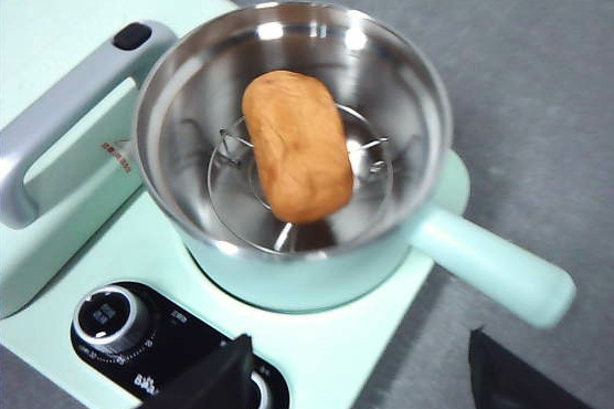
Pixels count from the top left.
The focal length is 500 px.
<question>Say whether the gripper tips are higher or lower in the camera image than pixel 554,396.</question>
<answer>higher</answer>
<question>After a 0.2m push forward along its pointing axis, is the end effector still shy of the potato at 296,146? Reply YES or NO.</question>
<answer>NO</answer>
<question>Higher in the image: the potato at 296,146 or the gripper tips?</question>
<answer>the potato at 296,146</answer>
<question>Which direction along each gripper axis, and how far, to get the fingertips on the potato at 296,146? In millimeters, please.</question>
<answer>left by 32mm, up by 21mm, forward by 139mm</answer>
